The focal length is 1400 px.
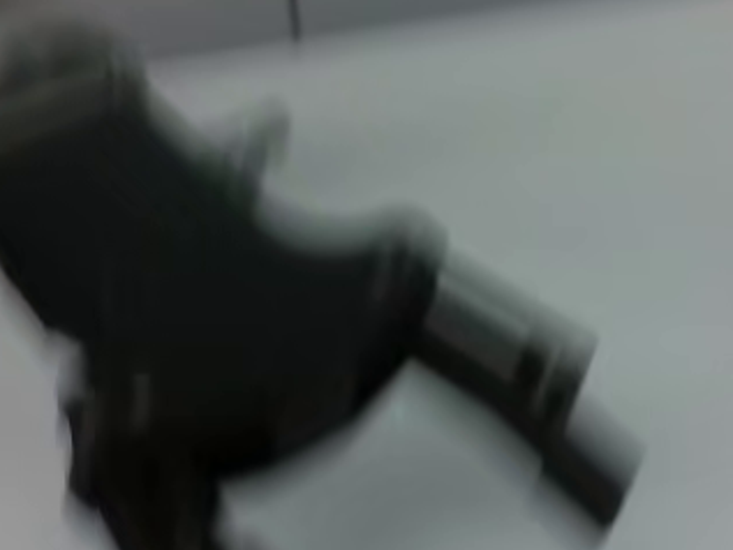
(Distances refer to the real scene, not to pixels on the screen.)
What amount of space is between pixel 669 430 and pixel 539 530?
0.065 metres

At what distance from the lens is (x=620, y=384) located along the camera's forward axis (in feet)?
1.664

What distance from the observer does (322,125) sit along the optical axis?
0.666 m

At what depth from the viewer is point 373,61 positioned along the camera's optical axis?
71.0 centimetres

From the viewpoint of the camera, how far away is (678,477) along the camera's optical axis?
1.542 ft

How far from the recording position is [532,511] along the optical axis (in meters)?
0.464

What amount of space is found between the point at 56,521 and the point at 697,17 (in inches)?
16.63

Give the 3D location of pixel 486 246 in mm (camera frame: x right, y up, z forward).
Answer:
(50, 12, 581)

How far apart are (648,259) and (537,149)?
0.310 ft

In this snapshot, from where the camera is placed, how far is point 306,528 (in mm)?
467

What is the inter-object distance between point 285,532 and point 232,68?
317mm

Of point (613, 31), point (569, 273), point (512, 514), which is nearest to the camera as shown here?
point (512, 514)

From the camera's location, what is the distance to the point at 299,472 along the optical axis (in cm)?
48.6

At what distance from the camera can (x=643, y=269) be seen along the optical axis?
0.560 metres

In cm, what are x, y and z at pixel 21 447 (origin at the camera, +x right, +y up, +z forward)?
(-12.5, -6.3, 51.0)

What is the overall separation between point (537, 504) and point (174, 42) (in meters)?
0.379

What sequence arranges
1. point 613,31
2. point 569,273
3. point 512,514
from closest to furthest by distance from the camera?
point 512,514 < point 569,273 < point 613,31

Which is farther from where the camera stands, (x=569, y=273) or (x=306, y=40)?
(x=306, y=40)

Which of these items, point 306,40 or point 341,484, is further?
point 306,40

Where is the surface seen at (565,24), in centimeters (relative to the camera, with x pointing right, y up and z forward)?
(10.2, 12.9, 72.5)

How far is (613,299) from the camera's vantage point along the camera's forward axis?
547 mm
